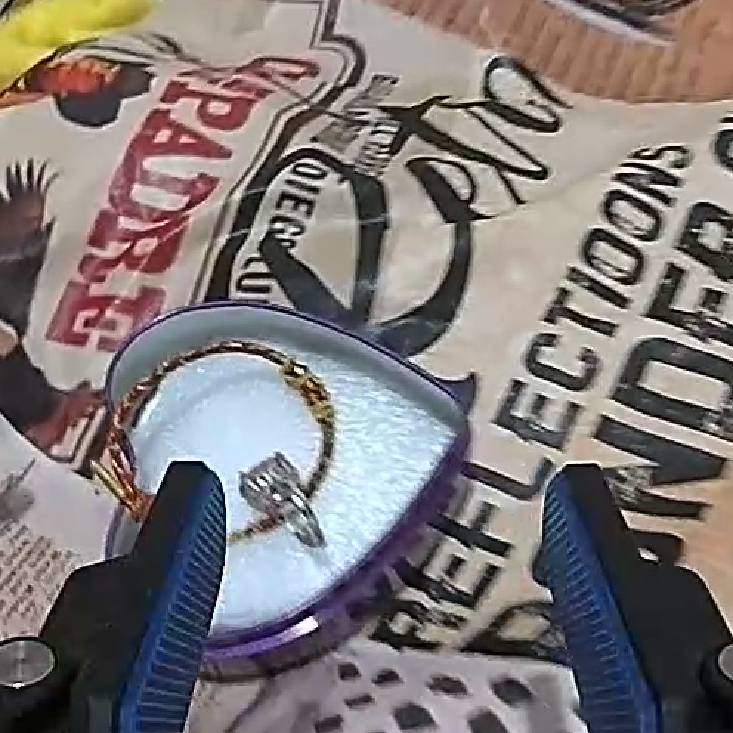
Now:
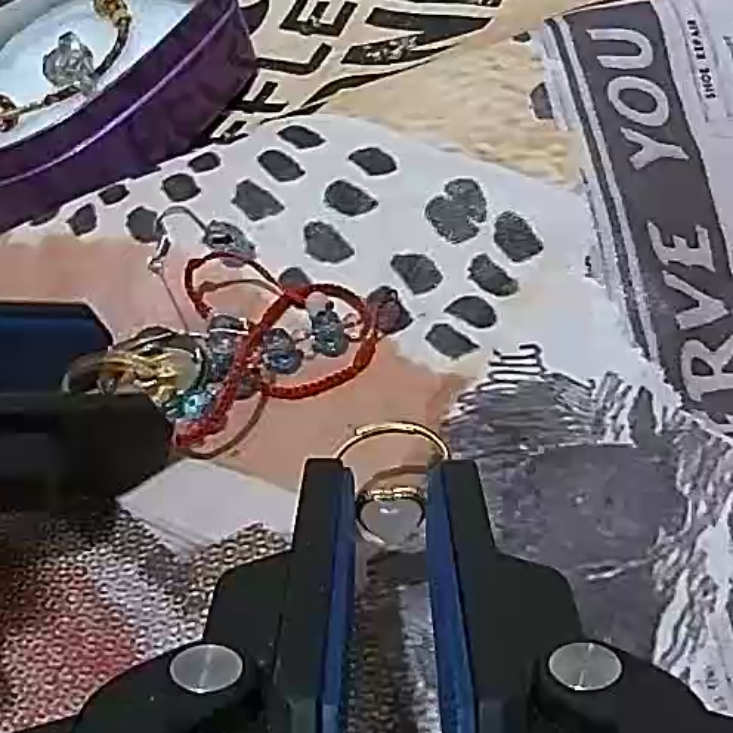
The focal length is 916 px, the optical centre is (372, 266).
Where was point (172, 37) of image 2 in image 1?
[414, 501]
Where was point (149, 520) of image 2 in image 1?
out of view
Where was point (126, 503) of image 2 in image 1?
out of view
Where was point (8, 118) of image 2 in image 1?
hidden
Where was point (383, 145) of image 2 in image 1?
out of view
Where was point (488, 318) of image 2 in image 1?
out of view
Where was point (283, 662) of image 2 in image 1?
on the gripper
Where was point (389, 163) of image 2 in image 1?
out of view
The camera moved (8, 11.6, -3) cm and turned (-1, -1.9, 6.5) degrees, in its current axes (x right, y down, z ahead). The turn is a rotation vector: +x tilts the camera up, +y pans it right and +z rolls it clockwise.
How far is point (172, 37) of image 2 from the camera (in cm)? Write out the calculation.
Match in image 1: (414, 501)
Lens distortion: too large to triangulate
Estimated depth ≈ 24.7 cm
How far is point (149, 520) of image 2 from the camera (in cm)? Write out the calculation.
Match in image 1: out of view, so can't triangulate
Estimated depth ≈ 14.6 cm
